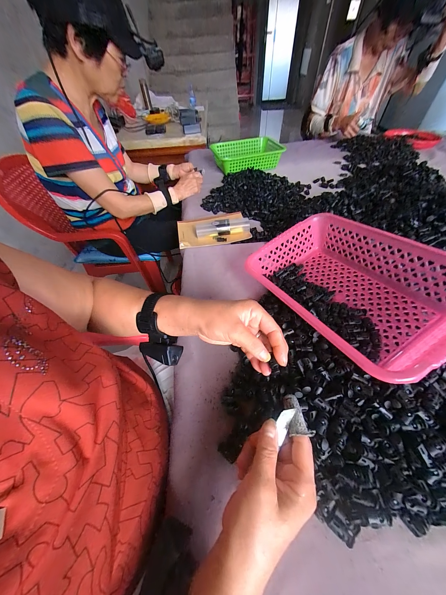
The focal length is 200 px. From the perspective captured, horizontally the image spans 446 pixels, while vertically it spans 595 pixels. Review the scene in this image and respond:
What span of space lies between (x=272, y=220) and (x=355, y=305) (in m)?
0.385

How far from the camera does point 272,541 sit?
166 mm

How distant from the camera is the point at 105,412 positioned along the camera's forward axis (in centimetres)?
19.9

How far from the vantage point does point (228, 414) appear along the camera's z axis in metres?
0.302

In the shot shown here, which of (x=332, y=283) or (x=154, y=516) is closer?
(x=154, y=516)

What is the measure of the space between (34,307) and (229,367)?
27.1 centimetres

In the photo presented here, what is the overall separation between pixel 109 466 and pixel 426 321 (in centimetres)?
44.6

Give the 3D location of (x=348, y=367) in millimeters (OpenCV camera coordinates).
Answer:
(182, 101, 291)

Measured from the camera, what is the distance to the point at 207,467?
270 millimetres

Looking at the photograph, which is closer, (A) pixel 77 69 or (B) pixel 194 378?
(B) pixel 194 378

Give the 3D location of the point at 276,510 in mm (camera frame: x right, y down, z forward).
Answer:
(47, 185, 176)

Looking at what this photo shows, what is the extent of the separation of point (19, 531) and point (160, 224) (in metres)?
0.841

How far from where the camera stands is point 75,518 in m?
0.155

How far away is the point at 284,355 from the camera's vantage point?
25.0 centimetres

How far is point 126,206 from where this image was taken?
0.663 meters

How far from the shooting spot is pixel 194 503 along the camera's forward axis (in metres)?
0.242

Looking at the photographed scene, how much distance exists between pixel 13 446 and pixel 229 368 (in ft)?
0.853

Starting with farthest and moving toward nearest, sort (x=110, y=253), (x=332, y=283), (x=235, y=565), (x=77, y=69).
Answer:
(x=110, y=253) > (x=77, y=69) > (x=332, y=283) > (x=235, y=565)

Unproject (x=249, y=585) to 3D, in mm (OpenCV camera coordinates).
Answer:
(21, 226, 158)

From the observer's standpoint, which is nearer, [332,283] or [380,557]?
[380,557]

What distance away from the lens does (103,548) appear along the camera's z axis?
15.2 cm

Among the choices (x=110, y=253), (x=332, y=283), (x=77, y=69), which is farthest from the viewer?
(x=110, y=253)

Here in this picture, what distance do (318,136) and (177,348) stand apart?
4.801ft
